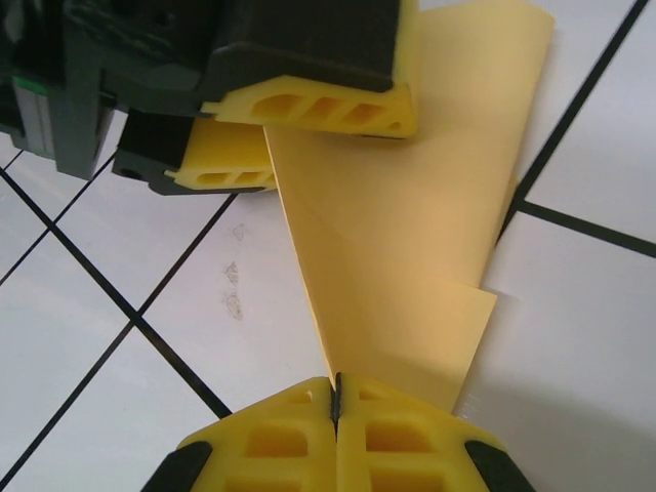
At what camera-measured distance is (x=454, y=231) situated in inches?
4.67

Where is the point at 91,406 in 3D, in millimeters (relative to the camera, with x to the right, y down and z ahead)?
(-86, 57, 146)

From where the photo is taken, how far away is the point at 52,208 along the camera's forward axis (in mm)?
222

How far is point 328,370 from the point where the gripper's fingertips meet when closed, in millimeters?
12

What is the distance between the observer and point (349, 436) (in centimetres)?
6.5

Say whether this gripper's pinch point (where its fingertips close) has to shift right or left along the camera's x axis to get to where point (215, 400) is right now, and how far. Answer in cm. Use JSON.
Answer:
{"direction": "left", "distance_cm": 3.7}

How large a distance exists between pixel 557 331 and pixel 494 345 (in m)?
0.01

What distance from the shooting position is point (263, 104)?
0.287 ft

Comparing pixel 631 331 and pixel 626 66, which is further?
pixel 626 66

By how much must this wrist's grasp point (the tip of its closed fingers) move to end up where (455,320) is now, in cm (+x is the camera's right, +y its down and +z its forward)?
(3.2, -1.6, 1.5)

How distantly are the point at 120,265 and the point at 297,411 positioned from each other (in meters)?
0.14

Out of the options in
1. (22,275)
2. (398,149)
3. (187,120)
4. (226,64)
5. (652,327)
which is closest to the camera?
(226,64)

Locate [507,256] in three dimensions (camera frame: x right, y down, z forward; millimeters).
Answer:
(50, 2, 113)

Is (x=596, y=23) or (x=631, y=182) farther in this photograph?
(x=596, y=23)

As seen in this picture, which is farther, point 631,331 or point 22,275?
point 22,275

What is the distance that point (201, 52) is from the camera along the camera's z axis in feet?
0.22

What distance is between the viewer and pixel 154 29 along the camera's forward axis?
0.06 m

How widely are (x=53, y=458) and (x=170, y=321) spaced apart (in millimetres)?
61

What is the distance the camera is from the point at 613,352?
0.305 feet

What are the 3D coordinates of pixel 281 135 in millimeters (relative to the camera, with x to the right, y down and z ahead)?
(-14, -36, 126)

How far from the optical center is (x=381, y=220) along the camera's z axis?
0.412ft

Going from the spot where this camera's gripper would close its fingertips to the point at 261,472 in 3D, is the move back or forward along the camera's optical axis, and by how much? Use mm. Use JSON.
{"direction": "back", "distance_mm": 36}

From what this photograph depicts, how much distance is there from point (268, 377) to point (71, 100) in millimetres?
88

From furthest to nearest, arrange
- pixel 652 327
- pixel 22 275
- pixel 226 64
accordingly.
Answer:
pixel 22 275, pixel 652 327, pixel 226 64

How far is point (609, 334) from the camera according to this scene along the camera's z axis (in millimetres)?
95

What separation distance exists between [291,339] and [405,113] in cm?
7.4
